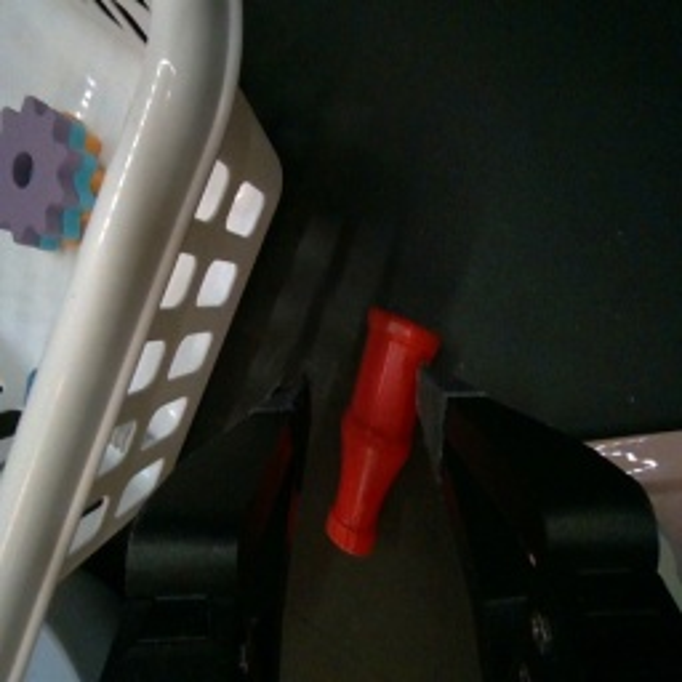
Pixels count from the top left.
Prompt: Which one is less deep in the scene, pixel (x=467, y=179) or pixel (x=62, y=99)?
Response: Pixel (x=467, y=179).

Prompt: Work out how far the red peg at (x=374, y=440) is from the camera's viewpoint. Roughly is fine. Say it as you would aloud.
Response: One hundred fifty-six millimetres.

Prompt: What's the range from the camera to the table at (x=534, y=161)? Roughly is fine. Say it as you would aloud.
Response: One hundred sixty-eight millimetres.

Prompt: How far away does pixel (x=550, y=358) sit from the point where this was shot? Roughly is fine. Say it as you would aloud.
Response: One hundred sixty-six millimetres.

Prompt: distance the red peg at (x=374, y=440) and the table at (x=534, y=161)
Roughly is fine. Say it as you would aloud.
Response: One hundred six millimetres.

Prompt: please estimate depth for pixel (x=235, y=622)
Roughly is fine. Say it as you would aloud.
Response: Sixty-nine millimetres.

